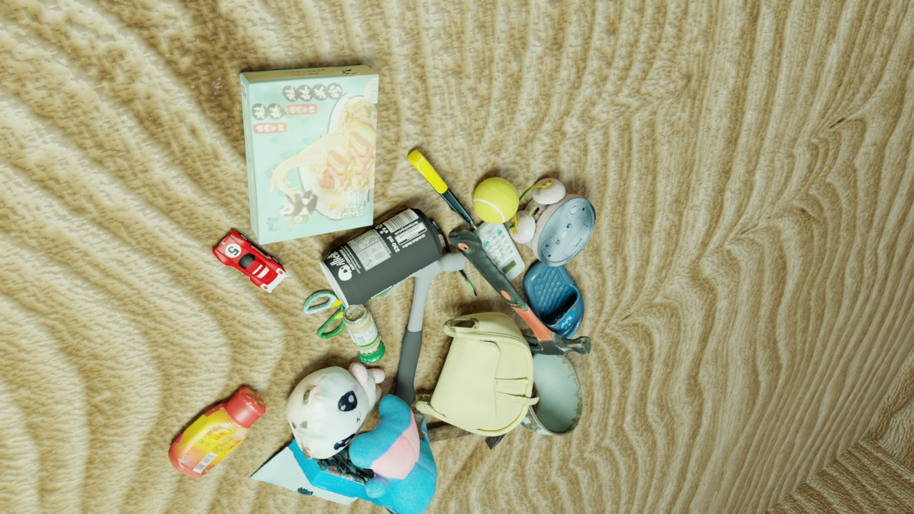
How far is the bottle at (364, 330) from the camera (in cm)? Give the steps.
Endpoints: (351, 305), (377, 362)
Real size ≈ 9.0 cm
Size in the image = √((377 - 351)² + (362 - 305)²) = 63 px
Focal length ≈ 660 px
Depth = focal length × real size / size in the image = 660 × 9.0 / 63 = 94.3 cm
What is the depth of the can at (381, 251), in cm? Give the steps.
Endpoints: (331, 287), (437, 226)
Real size ≈ 16.0 cm
Size in the image = √((437 - 331)² + (287 - 226)²) = 122 px
Depth = focal length × real size / size in the image = 660 × 16.0 / 122 = 86.6 cm
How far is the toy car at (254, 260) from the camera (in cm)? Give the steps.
Endpoints: (221, 240), (279, 284)
Real size ≈ 8.8 cm
Size in the image = √((279 - 221)² + (284 - 240)²) = 73 px
Depth = focal length × real size / size in the image = 660 × 8.8 / 73 = 79.6 cm
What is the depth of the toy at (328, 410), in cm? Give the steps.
Endpoints: (287, 398), (379, 398)
Real size ≈ 13.5 cm
Size in the image = 379 - 287 = 92 px
Depth = focal length × real size / size in the image = 660 × 13.5 / 92 = 96.8 cm
